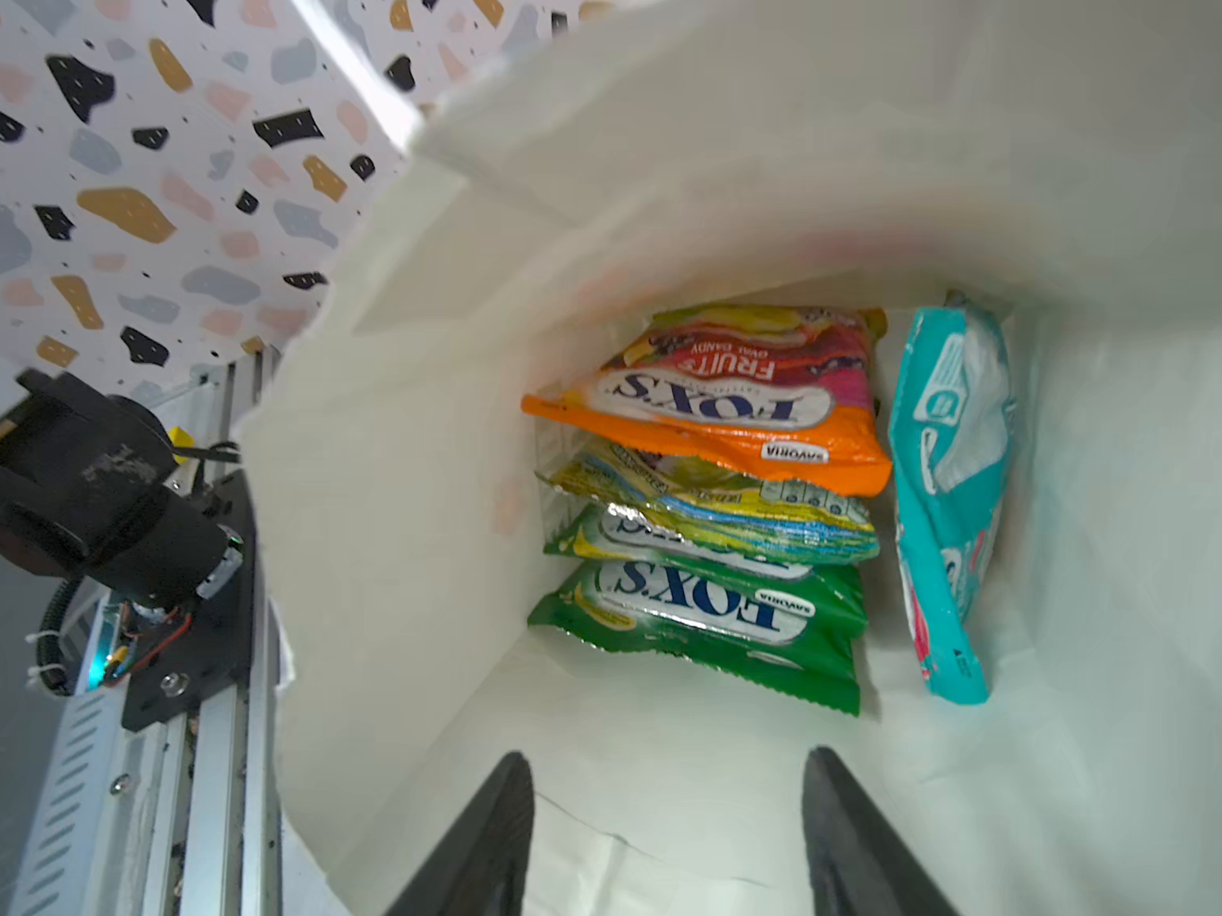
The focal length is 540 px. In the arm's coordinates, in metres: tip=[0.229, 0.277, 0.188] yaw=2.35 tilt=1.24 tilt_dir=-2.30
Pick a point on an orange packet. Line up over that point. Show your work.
Orange packet: at (709, 414)
Going straight down, the gripper lands at: (716, 883)
Gap right in the picture: about 0.013 m
Gap up in the picture: about 0.134 m
Picture right, in the arm's axes = (cos(yaw), sin(yaw)) = (cos(2.35), sin(2.35)) = (-0.703, 0.711)
Picture up, in the arm's axes = (-sin(yaw), cos(yaw)) = (-0.711, -0.703)
Move = gap right * picture right + gap up * picture up = 0.013 * (-0.703, 0.711) + 0.134 * (-0.711, -0.703) = (-0.104, -0.085) m
Target = tip + move = (0.229, 0.277) + (-0.104, -0.085) = (0.125, 0.192) m
Distance to move = sqrt((-0.104)^2 + (-0.085)^2) = 0.134 m
Lined up before the move (within 0.02 m)? 0.134 >= 0.02, so no
